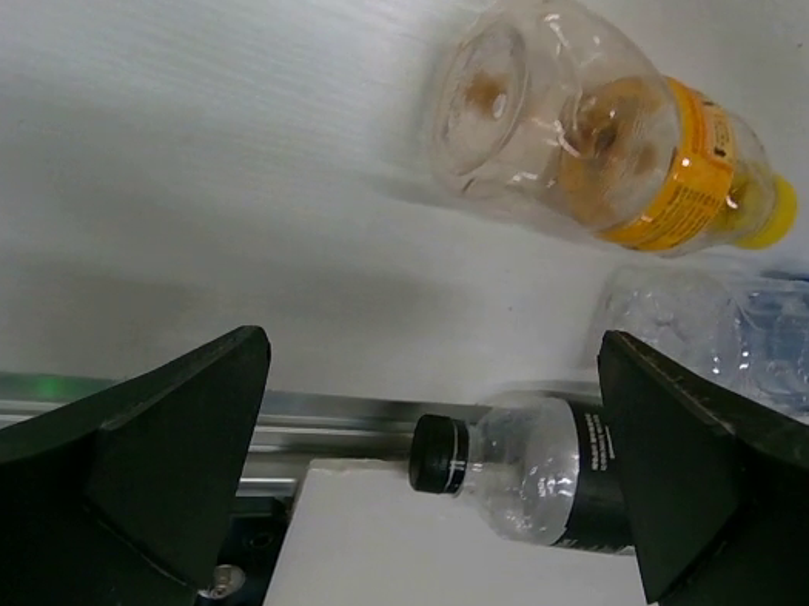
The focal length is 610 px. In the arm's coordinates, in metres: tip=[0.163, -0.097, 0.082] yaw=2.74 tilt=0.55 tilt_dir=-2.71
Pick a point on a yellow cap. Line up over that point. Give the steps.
Yellow cap: pixel (780, 221)
Spot straight below the gripper: (357, 231)
Gap right in the image ≈ 0.153 m
Gap up in the image ≈ -0.005 m
Image right, in the arm's axes = (cos(yaw), sin(yaw)) = (cos(2.74), sin(2.74)) = (-0.920, 0.391)
Image up, in the arm's axes = (-sin(yaw), cos(yaw)) = (-0.391, -0.920)
Move = gap right × image right + gap up × image up = 0.153 × (-0.920, 0.391) + (-0.005) × (-0.391, -0.920) = (-0.139, 0.064) m
Target = tip + move = (0.163, -0.097) + (-0.139, 0.064) = (0.024, -0.033) m
Length of the move = √((-0.139)² + 0.064²) = 0.153 m
Lined up before moving (within 0.02 m)? 0.153 ≥ 0.02, so no
